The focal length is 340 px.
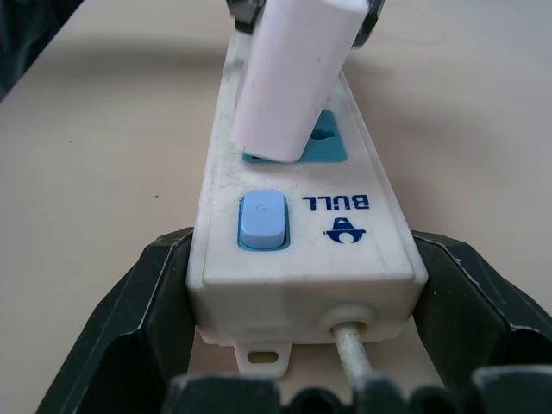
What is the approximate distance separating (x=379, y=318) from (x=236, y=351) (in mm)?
39

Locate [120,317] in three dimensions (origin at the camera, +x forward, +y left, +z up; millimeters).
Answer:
(60, 27, -20)

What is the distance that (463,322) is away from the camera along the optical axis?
67 millimetres

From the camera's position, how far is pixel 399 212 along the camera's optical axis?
3.52 inches

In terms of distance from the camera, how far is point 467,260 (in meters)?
0.071

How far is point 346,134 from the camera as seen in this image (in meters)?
0.114

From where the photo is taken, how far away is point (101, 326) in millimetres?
60

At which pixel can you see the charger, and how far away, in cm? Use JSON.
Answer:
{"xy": [293, 78], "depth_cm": 8.4}

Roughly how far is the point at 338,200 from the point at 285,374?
0.055m

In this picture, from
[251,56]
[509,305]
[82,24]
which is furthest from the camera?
[82,24]

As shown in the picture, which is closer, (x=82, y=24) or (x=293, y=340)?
(x=293, y=340)

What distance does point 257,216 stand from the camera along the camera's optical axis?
3.26 inches

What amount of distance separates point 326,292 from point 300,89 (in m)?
0.050

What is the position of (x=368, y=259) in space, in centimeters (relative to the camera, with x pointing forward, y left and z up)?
(7.8, -2.2, -1.2)

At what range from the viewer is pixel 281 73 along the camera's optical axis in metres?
0.083

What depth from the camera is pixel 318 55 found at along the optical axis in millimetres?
79

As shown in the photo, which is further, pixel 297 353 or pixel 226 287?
pixel 297 353

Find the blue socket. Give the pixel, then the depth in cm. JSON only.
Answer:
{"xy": [323, 149], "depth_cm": 10.6}
